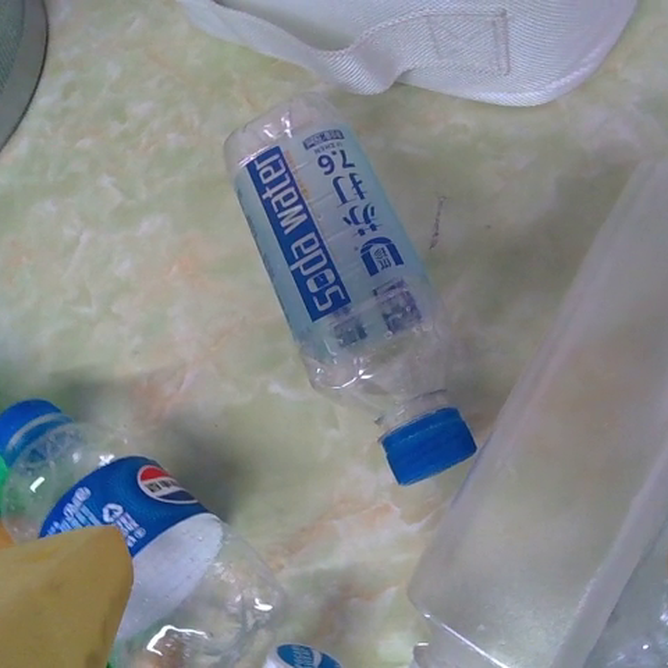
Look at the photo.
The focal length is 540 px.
Input: If things can only be pushed leftward in the camera's view, which of the round red-and-blue logo or the blue-capped bottle at (354, 291) should be pushed to widen the gap between them?
Output: The round red-and-blue logo
Input: Sliding the round red-and-blue logo straight sideways in the image until it meets the blue-capped bottle at (354, 291), which direction would it travel: left or right?
Output: Right
